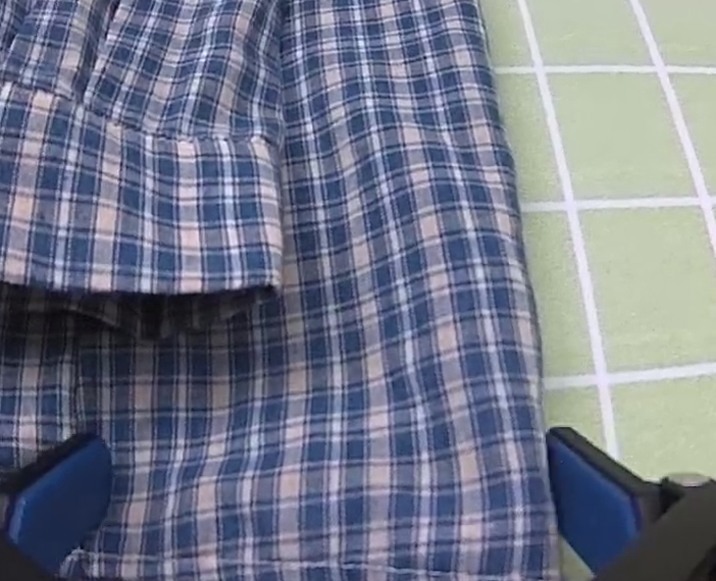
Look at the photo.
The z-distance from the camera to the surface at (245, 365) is 6 inches.
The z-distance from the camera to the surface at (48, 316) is 6 inches.
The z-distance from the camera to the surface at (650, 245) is 7 inches.
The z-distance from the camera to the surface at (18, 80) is 6 inches.
